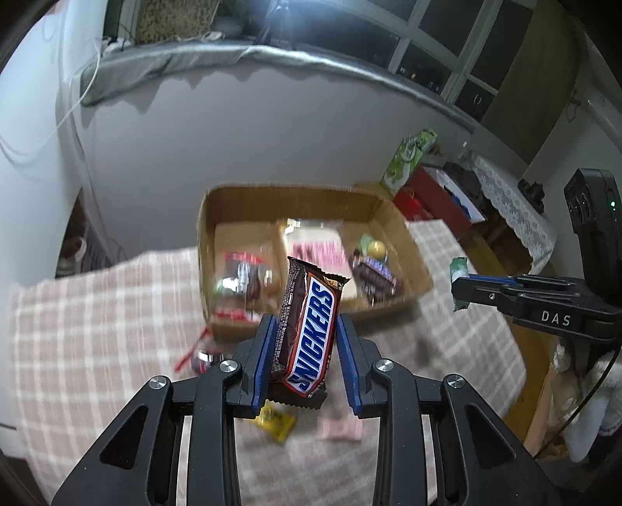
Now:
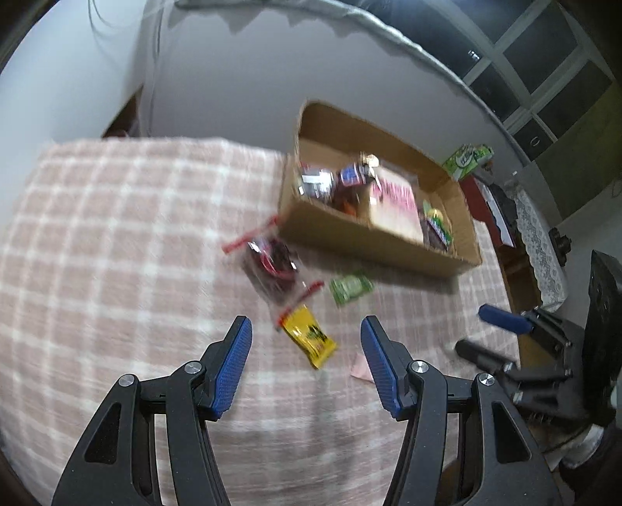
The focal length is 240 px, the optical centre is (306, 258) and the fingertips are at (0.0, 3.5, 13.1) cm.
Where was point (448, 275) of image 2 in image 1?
[402, 308]
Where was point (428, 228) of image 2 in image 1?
[367, 271]
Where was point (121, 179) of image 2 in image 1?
[80, 319]
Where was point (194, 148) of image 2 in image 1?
[128, 273]
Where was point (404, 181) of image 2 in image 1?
[329, 232]
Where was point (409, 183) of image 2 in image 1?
[336, 230]
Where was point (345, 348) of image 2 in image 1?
[305, 417]
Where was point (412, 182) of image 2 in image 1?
[338, 228]
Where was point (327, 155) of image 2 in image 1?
[247, 234]
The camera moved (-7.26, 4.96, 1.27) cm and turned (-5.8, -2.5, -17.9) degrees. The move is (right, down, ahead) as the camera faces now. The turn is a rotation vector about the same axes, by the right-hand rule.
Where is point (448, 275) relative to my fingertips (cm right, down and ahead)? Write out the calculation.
Same point in image 1: (402, 308)
Lens distortion: too large to triangulate
Depth ~ 27.8 cm
Right of the camera ~ 18.9 cm
Down from the camera ~ 2.2 cm
From the fingertips = (right, down, depth) - fingertips = (18.9, 2.2, 27.8) - (0.0, 3.5, 13.1) = (18.9, -1.3, 14.7) cm
Between the fingers? no
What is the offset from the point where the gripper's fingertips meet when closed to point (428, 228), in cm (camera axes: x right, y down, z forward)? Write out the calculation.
Same point in image 1: (367, 271)
Lens distortion: too large to triangulate
Depth ~ 28.2 cm
Right of the camera ~ 16.0 cm
Down from the camera ~ -3.9 cm
From the fingertips = (right, down, depth) - fingertips = (16.0, -3.9, 28.2) - (0.0, 3.5, 13.1) = (16.0, -7.4, 15.1) cm
Between the fingers? no
